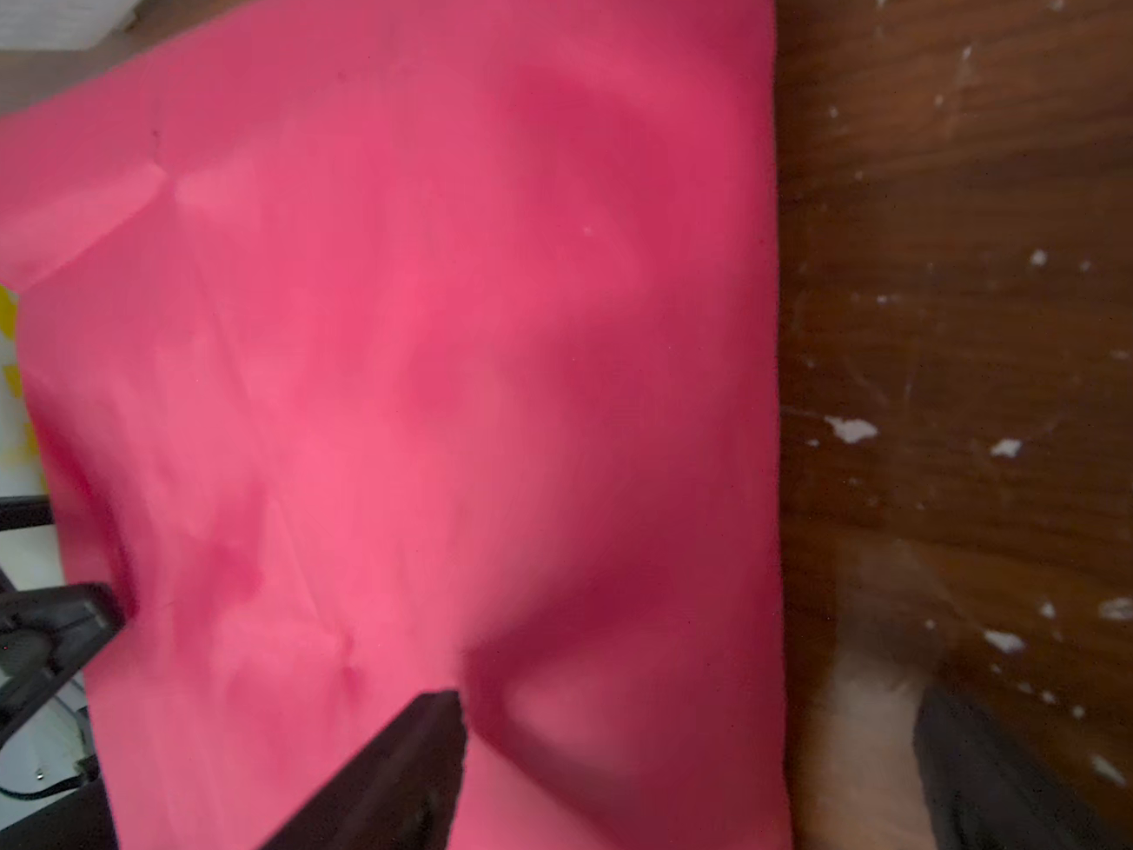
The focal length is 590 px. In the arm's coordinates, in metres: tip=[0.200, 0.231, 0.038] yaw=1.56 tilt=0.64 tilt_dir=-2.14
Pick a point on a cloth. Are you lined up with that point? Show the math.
Cloth: at (382, 252)
Spot straight below the gripper: (685, 732)
Gap right in the picture ≈ -0.043 m
Gap up in the picture ≈ 0.071 m
Picture right, in the arm's axes = (cos(yaw), sin(yaw)) = (cos(1.56), sin(1.56)) = (0.011, 1.000)
Picture up, in the arm's axes = (-sin(yaw), cos(yaw)) = (-1.000, 0.011)
Move = gap right * picture right + gap up * picture up = -0.043 * (0.011, 1.000) + 0.071 * (-1.000, 0.011) = (-0.071, -0.042) m
Target = tip + move = (0.200, 0.231) + (-0.071, -0.042) = (0.129, 0.189) m
Length of the move = sqrt((-0.071)^2 + (-0.042)^2) = 0.082 m
Lined up (within 0.02 m)? 0.082 >= 0.02, so no
